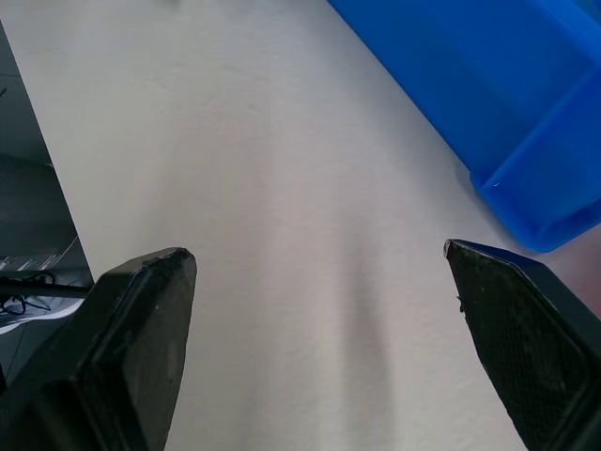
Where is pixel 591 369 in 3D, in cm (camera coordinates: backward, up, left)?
(-5.4, -2.2, -4.3)

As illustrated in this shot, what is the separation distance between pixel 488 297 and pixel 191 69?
20.6 centimetres

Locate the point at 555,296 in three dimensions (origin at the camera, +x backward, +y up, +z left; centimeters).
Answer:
(-6.3, -1.3, -4.4)

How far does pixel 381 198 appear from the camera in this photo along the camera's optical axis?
7.31 inches

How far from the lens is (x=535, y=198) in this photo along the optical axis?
0.153m

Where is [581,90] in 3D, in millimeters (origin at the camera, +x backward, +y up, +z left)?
(-114, 42, -89)

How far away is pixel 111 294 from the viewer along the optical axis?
0.209 feet

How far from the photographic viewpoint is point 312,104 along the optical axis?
21.2cm

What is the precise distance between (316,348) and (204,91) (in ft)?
0.506

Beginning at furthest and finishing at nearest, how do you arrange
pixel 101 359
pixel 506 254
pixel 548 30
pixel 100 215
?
pixel 100 215 → pixel 548 30 → pixel 506 254 → pixel 101 359

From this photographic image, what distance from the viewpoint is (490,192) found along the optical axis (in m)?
0.170

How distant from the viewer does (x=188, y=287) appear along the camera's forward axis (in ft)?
0.298

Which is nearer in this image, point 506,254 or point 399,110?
point 506,254

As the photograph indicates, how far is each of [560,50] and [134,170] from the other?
0.621ft

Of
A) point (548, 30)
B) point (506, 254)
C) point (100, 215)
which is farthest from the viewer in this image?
point (100, 215)

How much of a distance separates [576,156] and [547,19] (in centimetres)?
4.7

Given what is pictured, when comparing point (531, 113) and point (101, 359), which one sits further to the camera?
point (531, 113)

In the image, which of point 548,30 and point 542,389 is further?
point 548,30

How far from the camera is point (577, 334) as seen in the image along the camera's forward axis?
0.056 metres

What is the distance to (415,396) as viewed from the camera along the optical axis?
0.142m

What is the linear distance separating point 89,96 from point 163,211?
0.092 metres

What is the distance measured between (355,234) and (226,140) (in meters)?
0.086

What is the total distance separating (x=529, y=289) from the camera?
2.55 inches
